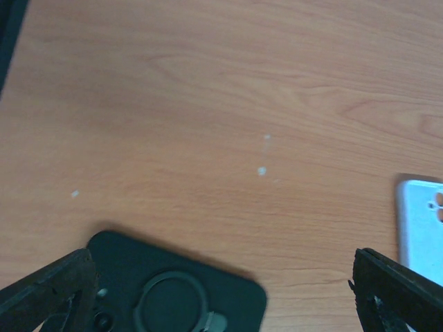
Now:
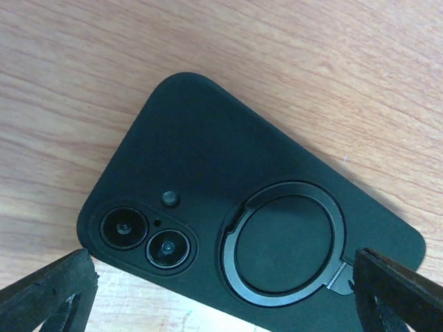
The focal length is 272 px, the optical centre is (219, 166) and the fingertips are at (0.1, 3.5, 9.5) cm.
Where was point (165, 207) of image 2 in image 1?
[100, 298]
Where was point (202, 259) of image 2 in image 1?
[122, 326]
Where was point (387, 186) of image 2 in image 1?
[237, 260]
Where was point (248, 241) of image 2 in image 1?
[148, 310]
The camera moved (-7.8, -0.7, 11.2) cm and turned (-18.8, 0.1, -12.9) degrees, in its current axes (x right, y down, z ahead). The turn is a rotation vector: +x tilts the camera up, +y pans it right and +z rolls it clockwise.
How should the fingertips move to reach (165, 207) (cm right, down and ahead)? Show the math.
In image 1: (100, 298)
Lens distortion: small
With the camera's turn undone = (100, 298) rotated by (18.8, -0.1, 12.9) degrees = (94, 174)
Parallax in x = 94 - 165 = -71 px
Pixels from centre = 94 - 219 = -125 px
Depth = (focal length × move right - pixels from centre × move ahead) / parallax = (272 × (-7.8) - (-125) × 11.2) / (-71) = (-2121.6 - (-1400)) / (-71) = -721.6 / (-71) = 10.2 cm
Right of the camera = (x - centre x) × depth / focal length = (165 - 219) × 10.2 / 272 = -2.0 cm
Down from the camera = (y - centre y) × depth / focal length = (207 - 166) × 10.2 / 272 = 1.5 cm
From the fingertips = (right, down, depth) - fingertips = (-2.0, 1.5, 10.2) - (0.1, 3.5, 9.5) = (-2.1, -2.0, 0.7) cm
Between the fingers? maybe
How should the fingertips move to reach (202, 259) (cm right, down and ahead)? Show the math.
In image 1: (122, 326)
Lens distortion: small
With the camera's turn undone = (122, 326) rotated by (18.8, -0.1, 12.9) degrees = (112, 201)
Parallax in x = 112 - 202 = -90 px
Pixels from centre = 112 - 219 = -107 px
Depth = (focal length × move right - pixels from centre × move ahead) / parallax = (272 × (-7.8) - (-107) × 11.2) / (-90) = (-2121.6 - (-1198.4)) / (-90) = -923.2 / (-90) = 10.3 cm
Right of the camera = (x - centre x) × depth / focal length = (202 - 219) × 10.3 / 272 = -0.6 cm
Down from the camera = (y - centre y) × depth / focal length = (259 - 166) × 10.3 / 272 = 3.5 cm
From the fingertips = (right, down, depth) - fingertips = (-0.6, 3.5, 10.3) - (0.1, 3.5, 9.5) = (-0.7, 0.0, 0.8) cm
Between the fingers? maybe
